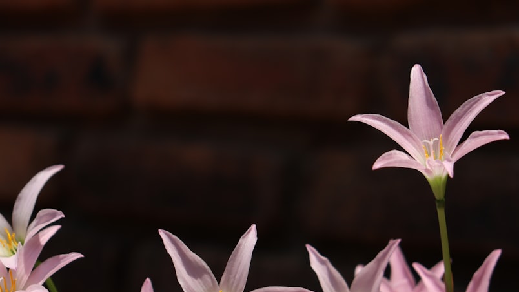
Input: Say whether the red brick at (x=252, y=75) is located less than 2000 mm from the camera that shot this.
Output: Yes
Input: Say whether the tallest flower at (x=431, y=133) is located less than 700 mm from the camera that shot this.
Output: Yes
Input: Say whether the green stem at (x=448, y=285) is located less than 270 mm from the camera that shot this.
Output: No
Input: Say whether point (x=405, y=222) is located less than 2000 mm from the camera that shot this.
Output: Yes
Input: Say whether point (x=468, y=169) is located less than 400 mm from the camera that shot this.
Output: No
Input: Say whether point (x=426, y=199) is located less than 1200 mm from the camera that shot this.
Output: Yes
